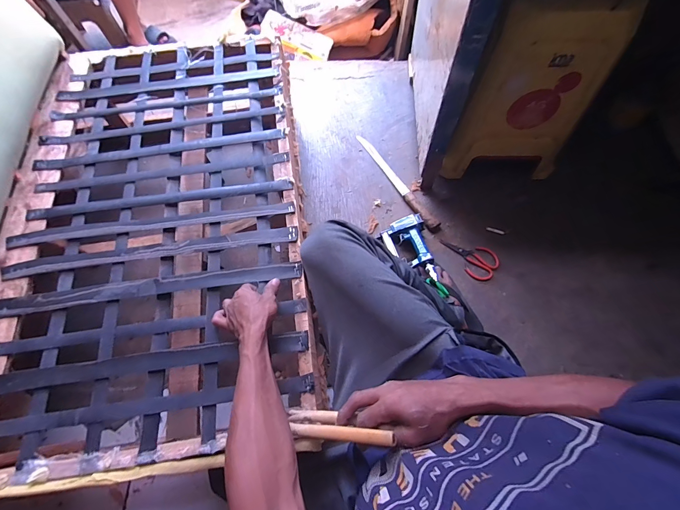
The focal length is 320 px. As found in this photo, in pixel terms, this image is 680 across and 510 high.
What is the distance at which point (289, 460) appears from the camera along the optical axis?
37.2 cm

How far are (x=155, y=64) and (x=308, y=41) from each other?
0.71 m

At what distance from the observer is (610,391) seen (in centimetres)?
36.3

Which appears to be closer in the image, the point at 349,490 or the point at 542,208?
the point at 349,490

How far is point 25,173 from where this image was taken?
2.329 feet

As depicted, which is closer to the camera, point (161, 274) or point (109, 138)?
point (161, 274)

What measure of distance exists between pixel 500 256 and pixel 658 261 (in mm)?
643

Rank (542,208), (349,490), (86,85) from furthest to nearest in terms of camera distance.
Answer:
1. (542,208)
2. (86,85)
3. (349,490)

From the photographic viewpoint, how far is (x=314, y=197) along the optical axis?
40.79 inches

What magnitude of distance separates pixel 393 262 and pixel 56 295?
2.117ft

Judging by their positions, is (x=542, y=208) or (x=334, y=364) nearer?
(x=334, y=364)

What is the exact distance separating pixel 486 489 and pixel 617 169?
4.074ft

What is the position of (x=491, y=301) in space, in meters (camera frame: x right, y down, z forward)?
(0.418, 0.128, 0.888)

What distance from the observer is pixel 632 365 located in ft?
2.60

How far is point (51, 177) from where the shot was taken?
715 mm

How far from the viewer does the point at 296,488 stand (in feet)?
1.18

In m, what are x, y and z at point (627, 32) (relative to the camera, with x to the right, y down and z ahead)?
(0.582, -0.451, 0.651)

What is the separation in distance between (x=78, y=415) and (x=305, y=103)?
108.5 centimetres

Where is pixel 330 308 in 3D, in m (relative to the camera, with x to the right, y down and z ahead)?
(-0.018, 0.098, 0.592)

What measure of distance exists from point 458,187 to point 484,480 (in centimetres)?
91.4

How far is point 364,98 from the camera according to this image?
1.19 metres

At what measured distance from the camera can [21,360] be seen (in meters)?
0.56

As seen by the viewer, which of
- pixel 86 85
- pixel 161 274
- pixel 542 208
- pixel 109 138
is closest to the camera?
pixel 161 274
